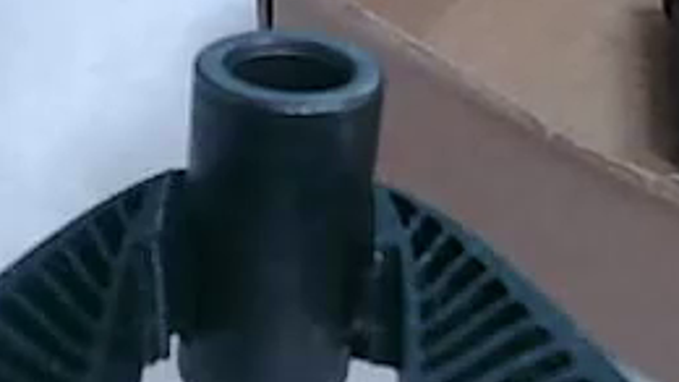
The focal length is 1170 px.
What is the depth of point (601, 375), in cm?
9.8
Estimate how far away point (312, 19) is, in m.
0.19
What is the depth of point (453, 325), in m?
0.10
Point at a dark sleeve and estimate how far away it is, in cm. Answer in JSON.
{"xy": [280, 181], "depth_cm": 11.4}
